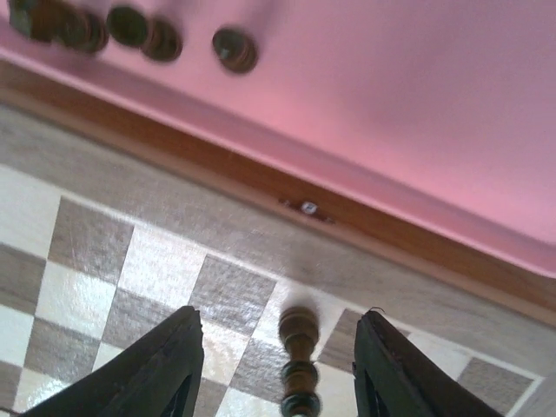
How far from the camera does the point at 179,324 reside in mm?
77

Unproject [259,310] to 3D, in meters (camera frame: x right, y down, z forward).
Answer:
(-0.008, 0.043, 0.144)

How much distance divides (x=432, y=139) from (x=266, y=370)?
0.12 metres

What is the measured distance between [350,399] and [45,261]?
0.482ft

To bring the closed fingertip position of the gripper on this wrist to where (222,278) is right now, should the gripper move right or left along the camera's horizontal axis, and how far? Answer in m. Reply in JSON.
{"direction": "left", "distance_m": 0.024}

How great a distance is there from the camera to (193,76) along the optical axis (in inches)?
5.45

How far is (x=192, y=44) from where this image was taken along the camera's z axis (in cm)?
13.5

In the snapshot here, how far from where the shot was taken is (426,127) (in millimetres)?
141

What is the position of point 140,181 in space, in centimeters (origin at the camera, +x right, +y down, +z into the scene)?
(-5.3, -1.0, 13.0)

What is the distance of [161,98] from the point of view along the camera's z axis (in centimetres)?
13.7

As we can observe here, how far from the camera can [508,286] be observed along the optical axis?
16.3cm

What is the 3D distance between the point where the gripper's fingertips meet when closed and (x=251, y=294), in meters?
0.05

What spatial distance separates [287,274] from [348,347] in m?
0.04

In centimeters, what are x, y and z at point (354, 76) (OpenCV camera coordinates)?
(3.1, -5.3, 13.6)

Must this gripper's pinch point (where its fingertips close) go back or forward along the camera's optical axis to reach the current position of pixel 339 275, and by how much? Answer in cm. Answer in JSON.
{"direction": "forward", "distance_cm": 4.3}

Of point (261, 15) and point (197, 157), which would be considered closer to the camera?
point (261, 15)

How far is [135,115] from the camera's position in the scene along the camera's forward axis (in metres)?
0.15

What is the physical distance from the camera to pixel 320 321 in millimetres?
145

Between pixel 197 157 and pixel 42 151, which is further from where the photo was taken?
pixel 197 157

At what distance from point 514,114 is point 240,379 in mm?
164

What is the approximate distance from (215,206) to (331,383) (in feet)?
0.32

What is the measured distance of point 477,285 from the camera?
6.09 inches

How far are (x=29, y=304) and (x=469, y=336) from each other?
7.51 inches

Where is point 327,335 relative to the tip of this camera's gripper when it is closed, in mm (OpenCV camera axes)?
(20, 21, 51)
